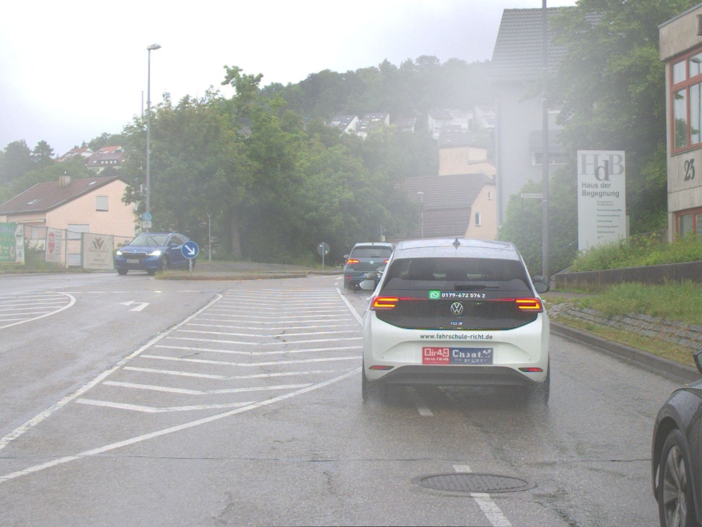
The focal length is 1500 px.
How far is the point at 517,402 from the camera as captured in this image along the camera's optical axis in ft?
44.0

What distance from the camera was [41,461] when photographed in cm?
1044

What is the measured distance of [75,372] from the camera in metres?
17.0

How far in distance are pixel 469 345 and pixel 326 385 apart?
290cm

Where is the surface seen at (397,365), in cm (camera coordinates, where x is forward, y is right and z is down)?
(1325, 41, 89)

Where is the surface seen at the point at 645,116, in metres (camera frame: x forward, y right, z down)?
(42.07, 8.27, -4.10)

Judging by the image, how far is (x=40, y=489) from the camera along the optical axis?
30.3 ft

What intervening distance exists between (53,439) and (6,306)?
69.0 ft

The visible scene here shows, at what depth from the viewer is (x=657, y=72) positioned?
136ft

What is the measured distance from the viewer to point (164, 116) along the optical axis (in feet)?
231

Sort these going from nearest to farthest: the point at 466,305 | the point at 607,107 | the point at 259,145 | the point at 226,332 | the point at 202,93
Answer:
1. the point at 466,305
2. the point at 226,332
3. the point at 607,107
4. the point at 202,93
5. the point at 259,145

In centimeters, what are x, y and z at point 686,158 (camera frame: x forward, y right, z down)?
(3904, 874, -270)

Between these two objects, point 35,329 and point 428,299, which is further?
point 35,329

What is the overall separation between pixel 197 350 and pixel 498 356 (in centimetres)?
779

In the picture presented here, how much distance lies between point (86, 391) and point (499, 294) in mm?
4341

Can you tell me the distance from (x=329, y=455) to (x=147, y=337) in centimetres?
1227

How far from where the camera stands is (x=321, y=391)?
15.2m

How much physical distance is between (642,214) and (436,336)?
126 feet

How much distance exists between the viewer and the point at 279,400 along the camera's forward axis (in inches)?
565

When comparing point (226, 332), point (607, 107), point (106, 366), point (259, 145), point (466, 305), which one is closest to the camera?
point (466, 305)

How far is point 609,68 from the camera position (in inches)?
1778

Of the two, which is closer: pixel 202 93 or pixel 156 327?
pixel 156 327
